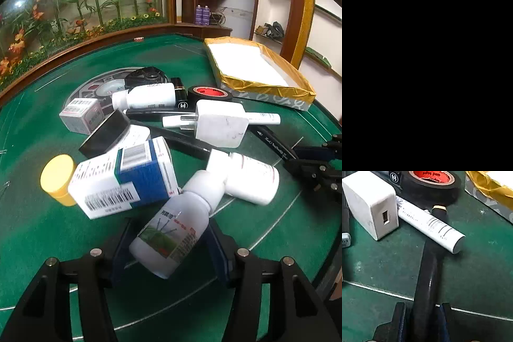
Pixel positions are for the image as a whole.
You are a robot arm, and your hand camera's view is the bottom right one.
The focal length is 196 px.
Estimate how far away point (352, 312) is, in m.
0.13
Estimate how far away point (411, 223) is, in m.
0.15
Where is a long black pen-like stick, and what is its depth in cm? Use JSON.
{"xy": [429, 274], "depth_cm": 13.6}
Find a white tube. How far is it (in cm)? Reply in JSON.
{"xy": [430, 223], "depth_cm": 13.5}
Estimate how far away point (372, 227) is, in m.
0.15
